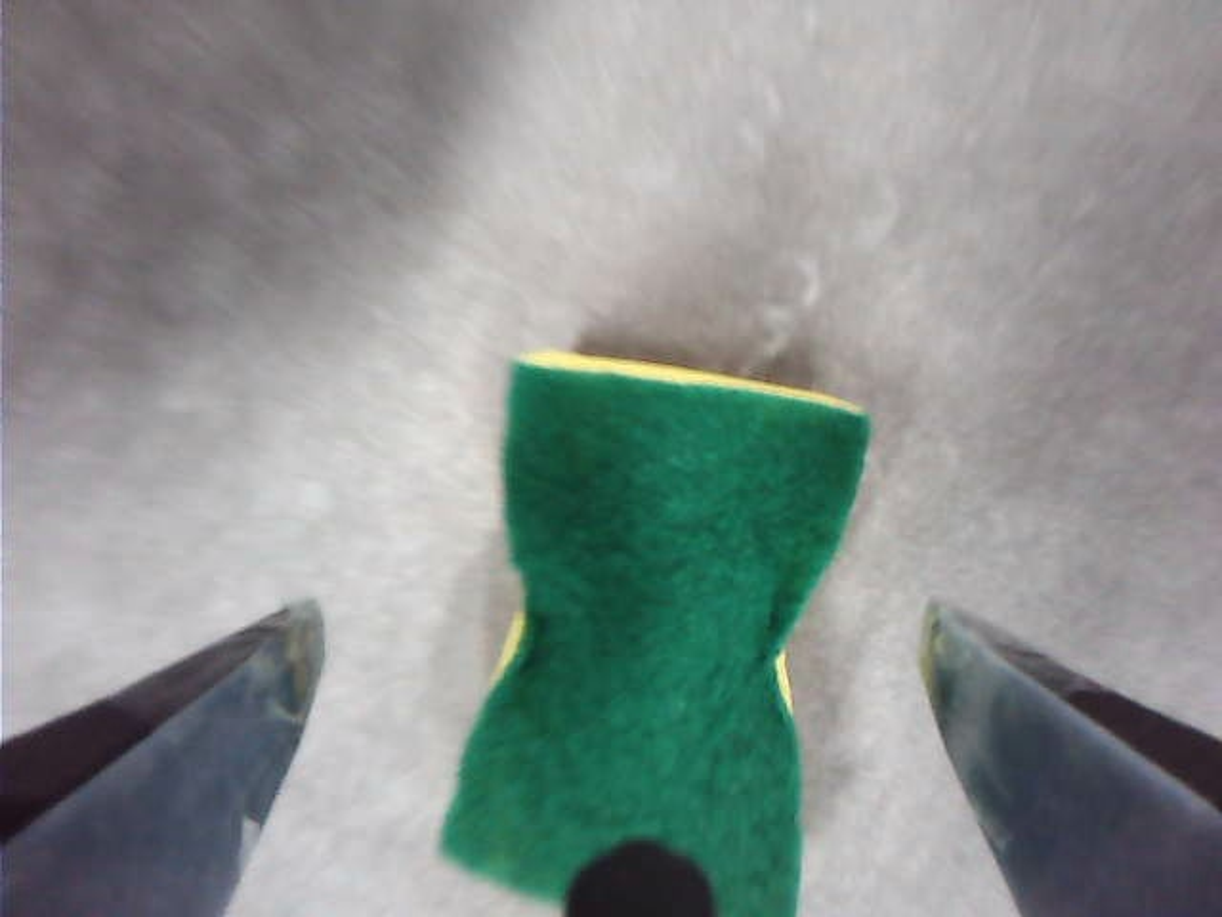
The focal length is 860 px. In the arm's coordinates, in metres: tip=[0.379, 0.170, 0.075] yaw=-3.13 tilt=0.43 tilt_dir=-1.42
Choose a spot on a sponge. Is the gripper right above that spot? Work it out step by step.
Sponge: at (680, 497)
Spot straight below the gripper: (632, 604)
Error right in the image ≈ 0.008 m
Error up in the image ≈ 0.020 m
Image right, in the arm's axes = (cos(yaw), sin(yaw)) = (cos(-3.13), sin(-3.13)) = (-1.000, -0.012)
Image up, in the arm's axes = (-sin(yaw), cos(yaw)) = (0.012, -1.000)
Move = error right · image right + error up · image up = 0.008 · (-1.000, -0.012) + 0.020 · (0.012, -1.000) = (-0.008, -0.020) m
New position = tip + move = (0.379, 0.170) + (-0.008, -0.020) = (0.371, 0.150) m
Distance to move = √((-0.008)² + (-0.020)²) = 0.022 m
Lined up (within 0.02 m)? 0.022 ≥ 0.02, so no
